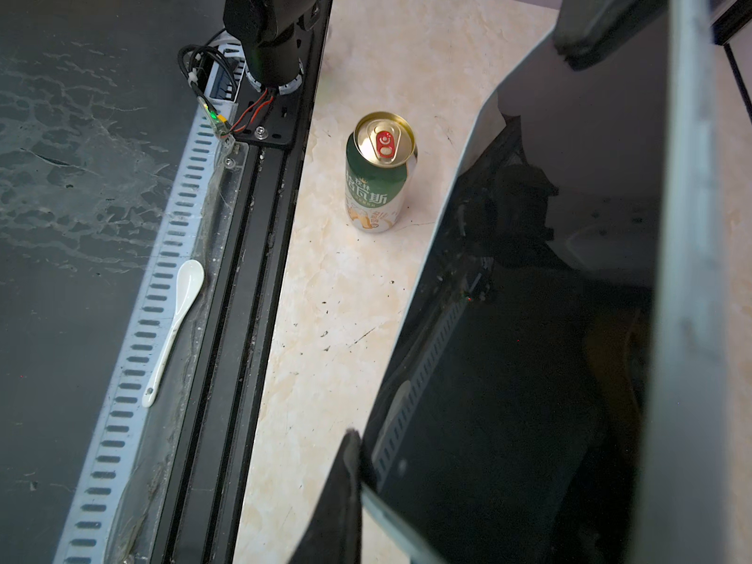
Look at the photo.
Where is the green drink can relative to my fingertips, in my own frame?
Left 8 millimetres / up 35 millimetres / forward 217 millimetres.

